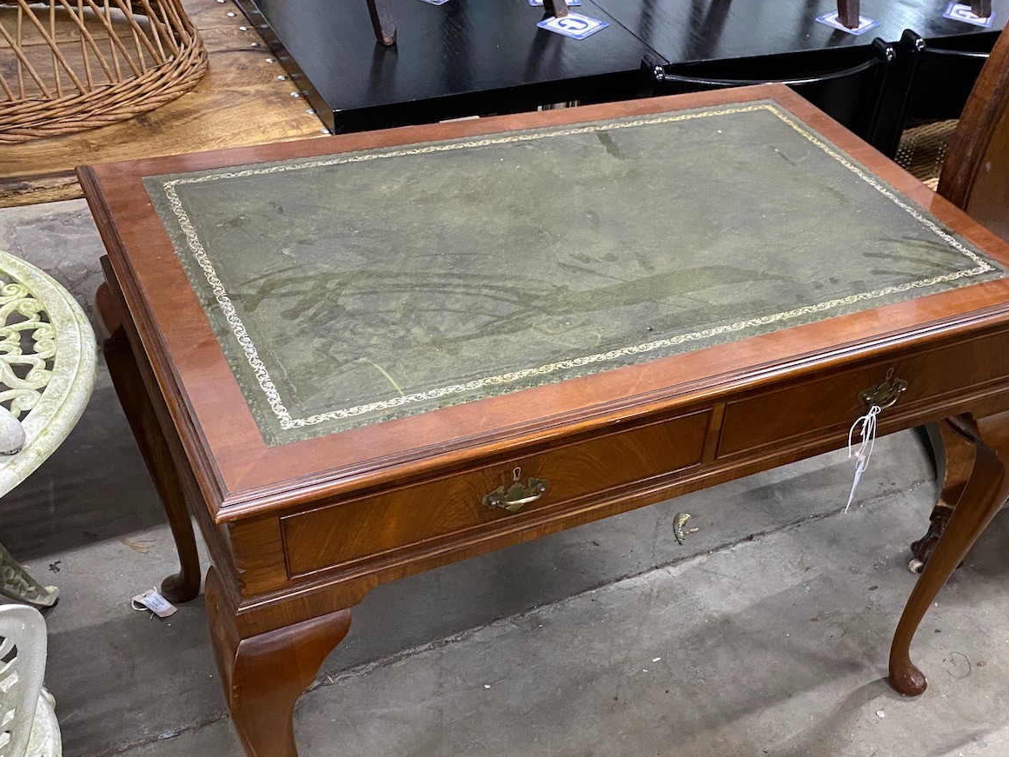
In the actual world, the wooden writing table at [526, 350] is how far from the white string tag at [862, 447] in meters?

around 0.45 metres

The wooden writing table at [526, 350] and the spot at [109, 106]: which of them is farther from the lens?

the spot at [109, 106]

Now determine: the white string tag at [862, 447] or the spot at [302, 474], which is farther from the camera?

the white string tag at [862, 447]

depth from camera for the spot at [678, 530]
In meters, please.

around 2.38 metres

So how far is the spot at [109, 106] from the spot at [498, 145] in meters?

around 0.62 metres

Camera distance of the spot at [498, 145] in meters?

around 1.74 metres

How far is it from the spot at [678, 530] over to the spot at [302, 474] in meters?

around 1.21 metres

